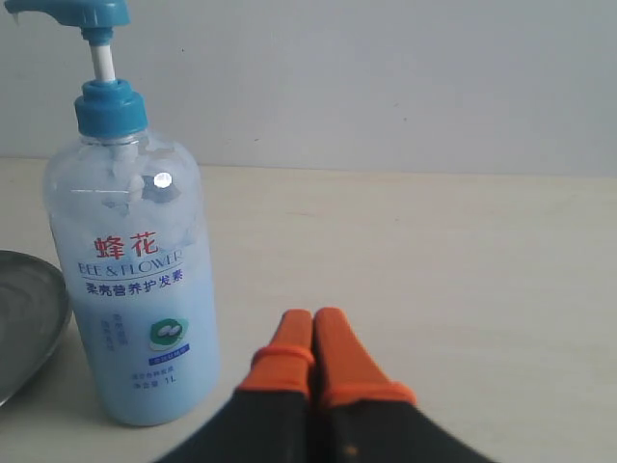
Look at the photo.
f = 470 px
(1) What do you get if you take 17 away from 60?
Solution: Taking 17 away from 60 leaves 43.
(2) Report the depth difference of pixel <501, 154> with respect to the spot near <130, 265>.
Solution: Pixel <501, 154> sits 40.3 cm further back.
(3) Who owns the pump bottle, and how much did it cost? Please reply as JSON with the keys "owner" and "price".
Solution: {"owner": "can't tell from the photo", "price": "can't tell from the photo"}
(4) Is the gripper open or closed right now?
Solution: The gripper looks closed, with its two fingertips together.
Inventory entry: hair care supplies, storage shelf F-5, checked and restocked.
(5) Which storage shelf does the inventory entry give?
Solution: The entry gives storage shelf F-5.
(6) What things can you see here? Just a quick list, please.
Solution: Pump bottle, dark grey rounded object, pale tabletop, plain wall, orange-tipped gripper
